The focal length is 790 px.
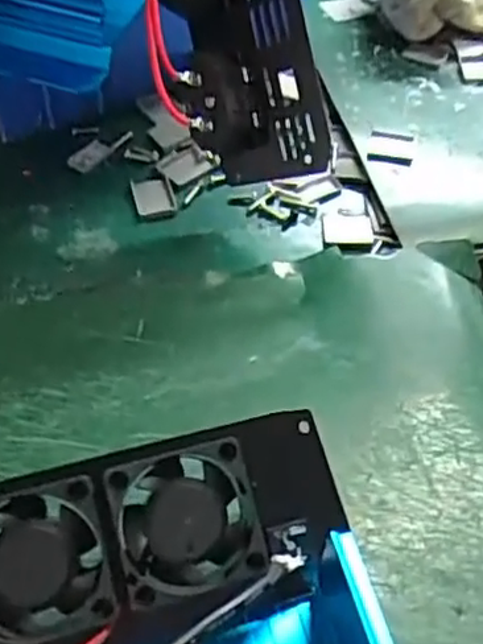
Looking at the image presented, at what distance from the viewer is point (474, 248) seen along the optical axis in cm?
35.1

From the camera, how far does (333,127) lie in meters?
0.399

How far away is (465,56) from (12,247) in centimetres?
26.5

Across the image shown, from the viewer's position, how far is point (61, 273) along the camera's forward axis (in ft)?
1.130

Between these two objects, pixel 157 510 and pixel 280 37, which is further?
pixel 280 37

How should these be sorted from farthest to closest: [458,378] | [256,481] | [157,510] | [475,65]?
[475,65] > [458,378] > [256,481] > [157,510]

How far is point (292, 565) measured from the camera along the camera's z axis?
239mm

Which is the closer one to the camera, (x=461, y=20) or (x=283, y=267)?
(x=283, y=267)

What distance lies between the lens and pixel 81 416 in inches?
11.87

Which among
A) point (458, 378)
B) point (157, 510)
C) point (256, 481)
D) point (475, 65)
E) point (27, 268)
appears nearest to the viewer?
point (157, 510)

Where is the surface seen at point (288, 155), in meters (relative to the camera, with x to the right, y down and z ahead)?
(0.020, -0.073, 0.343)

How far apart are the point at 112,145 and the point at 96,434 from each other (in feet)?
0.526

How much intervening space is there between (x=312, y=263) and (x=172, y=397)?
89 mm

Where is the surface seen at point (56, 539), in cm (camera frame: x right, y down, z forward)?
(-5.0, 5.9, 22.1)

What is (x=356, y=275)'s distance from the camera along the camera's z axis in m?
0.343

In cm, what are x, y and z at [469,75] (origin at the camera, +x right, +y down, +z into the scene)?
(12.5, -13.6, 42.7)

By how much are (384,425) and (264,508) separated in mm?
73

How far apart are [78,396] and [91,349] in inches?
0.86

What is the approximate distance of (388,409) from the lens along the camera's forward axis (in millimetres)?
305

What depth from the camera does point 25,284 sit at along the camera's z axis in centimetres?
34.1

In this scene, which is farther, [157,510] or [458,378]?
[458,378]

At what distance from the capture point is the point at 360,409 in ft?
1.003

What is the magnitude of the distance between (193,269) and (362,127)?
0.404 feet
